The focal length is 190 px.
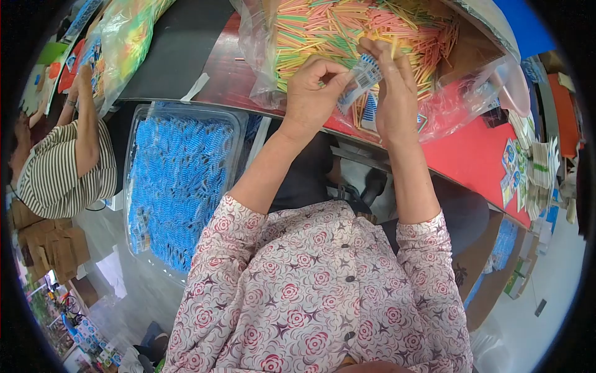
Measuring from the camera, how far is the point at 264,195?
274mm

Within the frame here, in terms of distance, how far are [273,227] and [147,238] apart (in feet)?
1.274

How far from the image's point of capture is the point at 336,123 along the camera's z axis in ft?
1.056

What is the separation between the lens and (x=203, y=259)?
235 millimetres

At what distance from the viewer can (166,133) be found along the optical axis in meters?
0.361

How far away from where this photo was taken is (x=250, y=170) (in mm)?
263

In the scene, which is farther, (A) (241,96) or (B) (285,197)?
(B) (285,197)

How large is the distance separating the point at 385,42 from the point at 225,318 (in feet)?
1.214

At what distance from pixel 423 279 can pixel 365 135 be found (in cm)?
26.2

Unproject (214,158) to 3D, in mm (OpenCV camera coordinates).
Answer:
(-179, -68, 366)

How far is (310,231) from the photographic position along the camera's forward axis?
0.328 m

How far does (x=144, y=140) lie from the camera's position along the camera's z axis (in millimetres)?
356

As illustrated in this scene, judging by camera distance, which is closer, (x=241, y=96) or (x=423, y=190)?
(x=423, y=190)

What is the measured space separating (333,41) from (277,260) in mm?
380

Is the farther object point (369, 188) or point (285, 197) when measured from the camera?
point (369, 188)

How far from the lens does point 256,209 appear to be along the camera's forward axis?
0.892 feet

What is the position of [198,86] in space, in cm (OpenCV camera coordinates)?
(-21.3, -21.9, 31.2)

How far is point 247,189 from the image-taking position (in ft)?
0.848

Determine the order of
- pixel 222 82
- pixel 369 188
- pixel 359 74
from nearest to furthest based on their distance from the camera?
pixel 359 74 → pixel 222 82 → pixel 369 188

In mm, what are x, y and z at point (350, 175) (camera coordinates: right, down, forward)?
(261, -84, 983)

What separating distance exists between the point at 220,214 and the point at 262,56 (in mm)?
261

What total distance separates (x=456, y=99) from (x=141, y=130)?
29.12 inches

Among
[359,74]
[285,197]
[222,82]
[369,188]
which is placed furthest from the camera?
[369,188]
